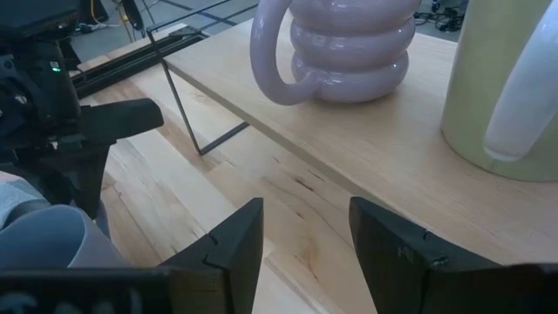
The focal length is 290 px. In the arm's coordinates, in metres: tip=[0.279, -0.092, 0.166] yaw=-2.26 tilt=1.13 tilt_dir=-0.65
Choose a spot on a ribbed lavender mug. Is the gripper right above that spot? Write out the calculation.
Ribbed lavender mug: pixel (351, 34)
Going straight down, the gripper lands at: (308, 256)
Gap right in the picture ≈ 0.036 m
Gap up in the picture ≈ 0.117 m
Picture right, in the arm's axes = (cos(yaw), sin(yaw)) = (cos(-2.26), sin(-2.26)) = (-0.636, -0.772)
Picture up, in the arm's axes = (-sin(yaw), cos(yaw)) = (0.772, -0.636)
Move = gap right · picture right + gap up · picture up = 0.036 · (-0.636, -0.772) + 0.117 · (0.772, -0.636) = (0.067, -0.102) m
Goal = tip + move = (0.279, -0.092) + (0.067, -0.102) = (0.346, -0.194) m
Distance to move = √(0.067² + (-0.102)²) = 0.122 m
Lined up (within 0.02 m)? 0.122 ≥ 0.02, so no
